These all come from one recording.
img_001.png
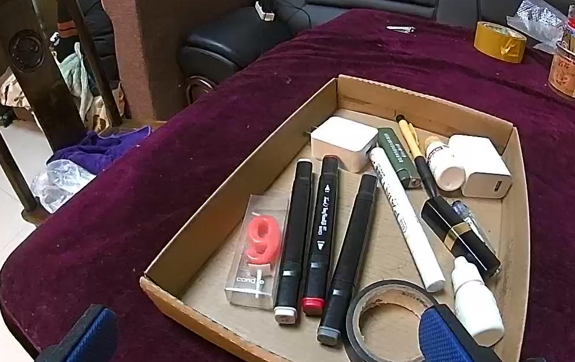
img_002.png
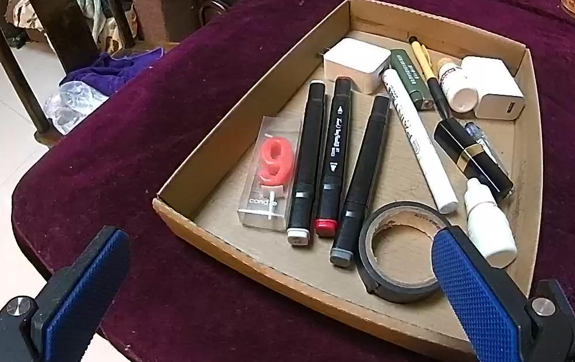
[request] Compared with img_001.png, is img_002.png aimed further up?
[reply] No.
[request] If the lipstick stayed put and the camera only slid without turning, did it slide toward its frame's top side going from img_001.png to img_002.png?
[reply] No.
